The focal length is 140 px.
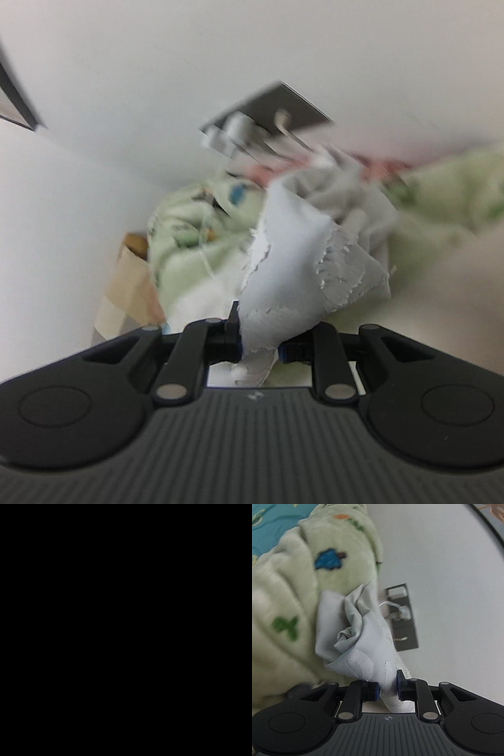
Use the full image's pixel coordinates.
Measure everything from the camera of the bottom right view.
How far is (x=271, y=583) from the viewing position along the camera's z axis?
0.129 metres

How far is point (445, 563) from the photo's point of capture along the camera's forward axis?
484mm

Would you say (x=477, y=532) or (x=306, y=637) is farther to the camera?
(x=477, y=532)

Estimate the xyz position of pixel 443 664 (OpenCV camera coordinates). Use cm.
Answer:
(21.8, 11.6, 44.0)

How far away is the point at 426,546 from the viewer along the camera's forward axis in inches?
20.54

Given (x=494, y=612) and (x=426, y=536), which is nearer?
(x=494, y=612)

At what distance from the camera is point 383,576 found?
0.571 metres

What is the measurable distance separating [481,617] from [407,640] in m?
0.283

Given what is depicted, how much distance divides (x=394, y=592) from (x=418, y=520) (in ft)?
1.478

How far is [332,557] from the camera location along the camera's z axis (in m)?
0.196

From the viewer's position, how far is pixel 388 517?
0.626 meters

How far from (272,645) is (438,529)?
0.733 m

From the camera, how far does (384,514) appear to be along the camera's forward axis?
64.2cm

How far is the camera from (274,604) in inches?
5.01

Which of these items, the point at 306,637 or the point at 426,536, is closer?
the point at 306,637

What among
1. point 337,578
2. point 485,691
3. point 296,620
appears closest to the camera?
point 296,620

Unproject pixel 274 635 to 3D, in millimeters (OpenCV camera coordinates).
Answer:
(-110, 4, 124)

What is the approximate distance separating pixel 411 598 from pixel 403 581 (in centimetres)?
8.0

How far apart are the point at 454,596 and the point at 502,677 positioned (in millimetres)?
350

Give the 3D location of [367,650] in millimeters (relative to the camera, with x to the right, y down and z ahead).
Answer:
(-8, 16, 112)

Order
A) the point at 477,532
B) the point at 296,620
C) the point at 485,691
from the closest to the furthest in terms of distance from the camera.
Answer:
the point at 296,620 → the point at 485,691 → the point at 477,532

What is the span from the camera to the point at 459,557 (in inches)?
18.26

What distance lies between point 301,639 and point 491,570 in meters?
0.646
